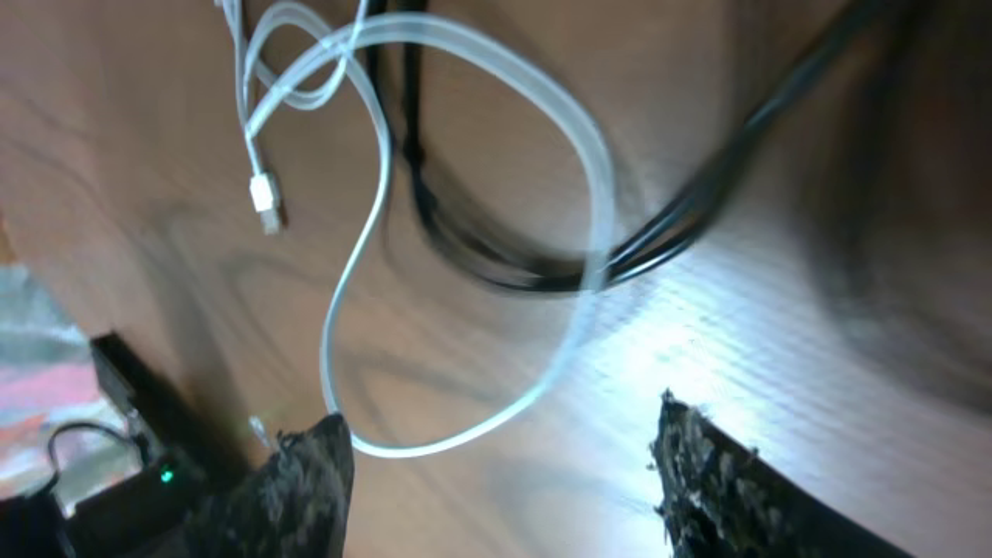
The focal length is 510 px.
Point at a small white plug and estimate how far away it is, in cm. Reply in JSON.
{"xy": [267, 199], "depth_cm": 24.5}
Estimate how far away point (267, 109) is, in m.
0.232
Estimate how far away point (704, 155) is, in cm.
12.5
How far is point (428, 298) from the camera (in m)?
0.200
